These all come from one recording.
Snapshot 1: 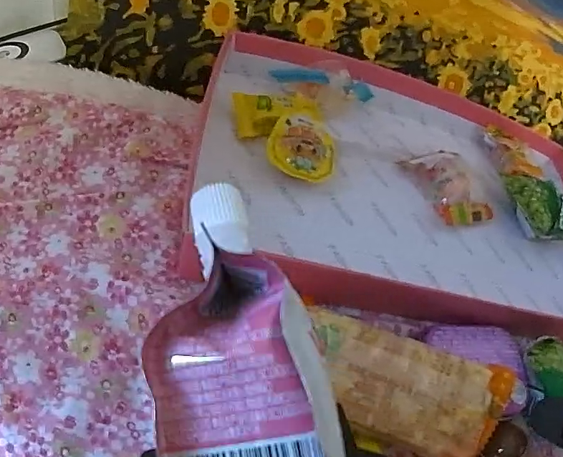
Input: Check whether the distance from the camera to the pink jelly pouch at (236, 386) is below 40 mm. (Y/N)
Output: N
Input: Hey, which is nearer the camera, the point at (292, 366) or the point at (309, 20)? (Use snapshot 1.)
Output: the point at (292, 366)
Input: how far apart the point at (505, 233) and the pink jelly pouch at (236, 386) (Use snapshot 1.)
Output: 248 mm
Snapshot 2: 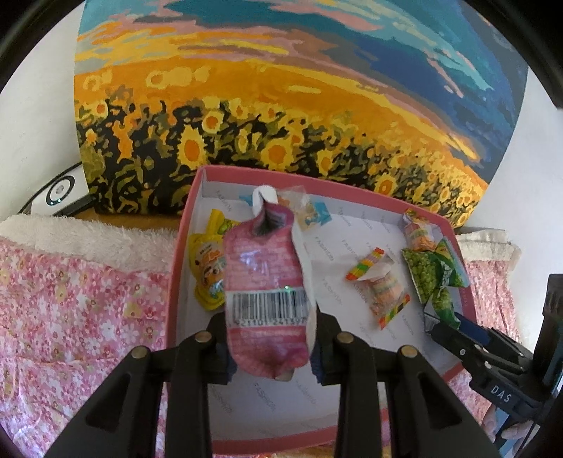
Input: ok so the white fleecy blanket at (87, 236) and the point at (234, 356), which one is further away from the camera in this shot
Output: the white fleecy blanket at (87, 236)
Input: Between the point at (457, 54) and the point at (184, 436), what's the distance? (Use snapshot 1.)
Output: 310 mm
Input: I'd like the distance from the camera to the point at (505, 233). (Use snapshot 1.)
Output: 264 mm
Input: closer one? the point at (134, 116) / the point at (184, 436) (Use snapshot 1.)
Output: the point at (184, 436)
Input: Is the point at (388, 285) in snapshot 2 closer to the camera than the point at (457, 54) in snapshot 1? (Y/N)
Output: Y
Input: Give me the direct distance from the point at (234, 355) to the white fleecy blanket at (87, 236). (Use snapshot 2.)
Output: 130 mm
